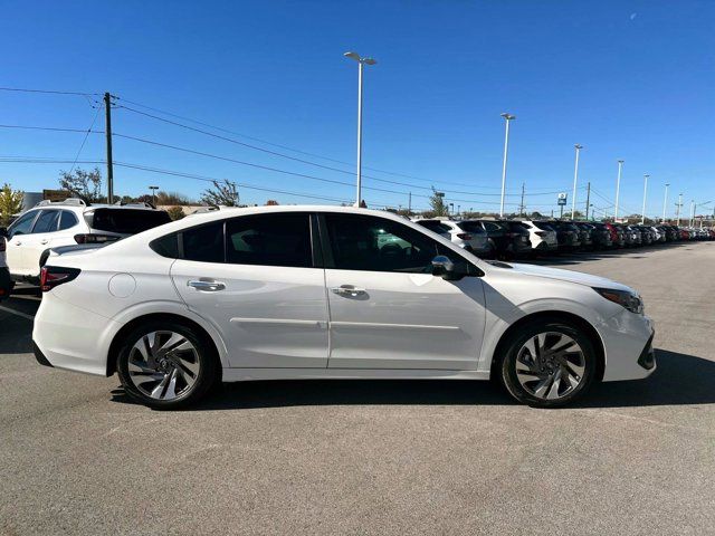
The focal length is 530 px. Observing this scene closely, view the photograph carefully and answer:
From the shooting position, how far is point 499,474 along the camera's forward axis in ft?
10.6

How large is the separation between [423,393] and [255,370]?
1.48m

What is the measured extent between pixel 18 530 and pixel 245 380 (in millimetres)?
1804

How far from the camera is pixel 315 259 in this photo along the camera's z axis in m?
4.19

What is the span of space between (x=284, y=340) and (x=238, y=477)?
3.88ft

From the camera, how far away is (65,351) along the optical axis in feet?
13.6

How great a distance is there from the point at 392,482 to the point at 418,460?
33 centimetres

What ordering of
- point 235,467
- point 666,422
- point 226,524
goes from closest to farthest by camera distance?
point 226,524, point 235,467, point 666,422

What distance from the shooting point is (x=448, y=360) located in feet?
13.8

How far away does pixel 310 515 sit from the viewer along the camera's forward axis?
279cm

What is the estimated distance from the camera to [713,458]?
3471mm

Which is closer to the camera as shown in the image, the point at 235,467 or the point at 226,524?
the point at 226,524

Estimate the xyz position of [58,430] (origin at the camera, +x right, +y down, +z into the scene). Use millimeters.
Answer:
(-2164, 1177, 3811)

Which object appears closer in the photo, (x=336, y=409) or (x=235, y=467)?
(x=235, y=467)

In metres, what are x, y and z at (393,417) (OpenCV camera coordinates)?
(0.28, 1.16, 4.09)

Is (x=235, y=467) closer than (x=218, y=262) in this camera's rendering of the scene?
Yes

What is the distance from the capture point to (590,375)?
4211 millimetres

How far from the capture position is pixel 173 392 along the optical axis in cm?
415

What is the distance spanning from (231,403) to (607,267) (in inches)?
660

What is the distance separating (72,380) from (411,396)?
3.17 meters

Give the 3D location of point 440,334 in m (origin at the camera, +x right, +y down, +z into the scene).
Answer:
(0.65, 0.52, 4.14)

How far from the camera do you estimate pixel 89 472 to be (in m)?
3.20

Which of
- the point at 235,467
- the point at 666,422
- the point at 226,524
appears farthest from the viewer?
the point at 666,422
